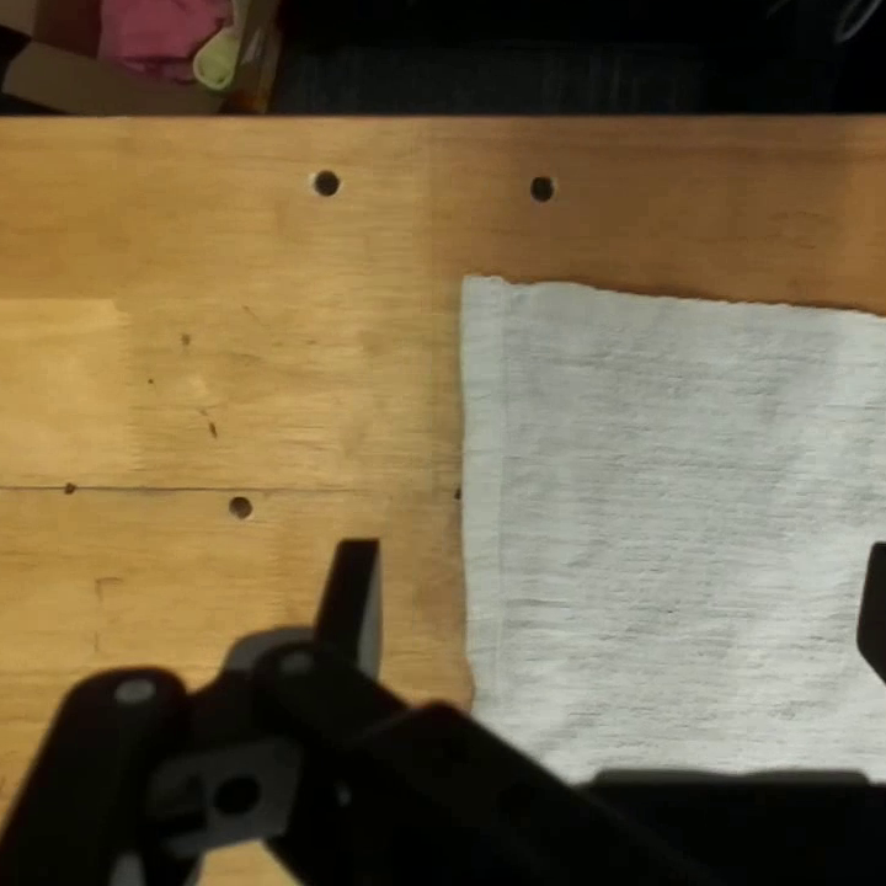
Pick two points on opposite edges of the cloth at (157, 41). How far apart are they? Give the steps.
True size ≈ 13.5 cm
Opposite edges: (100, 41), (207, 41)
Size in the image = 207 − 100 = 107 px
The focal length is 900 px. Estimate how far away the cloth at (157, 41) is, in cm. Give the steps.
Distance from the camera = focal length × true size ÷ size in the image = 900 × 13.5 ÷ 107 = 113.6 cm
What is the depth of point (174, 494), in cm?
36.5
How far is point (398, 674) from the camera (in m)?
0.38
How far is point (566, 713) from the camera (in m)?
0.38
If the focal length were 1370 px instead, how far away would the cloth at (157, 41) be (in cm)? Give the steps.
Distance from the camera = focal length × true size ÷ size in the image = 1370 × 13.5 ÷ 107 = 172.9 cm
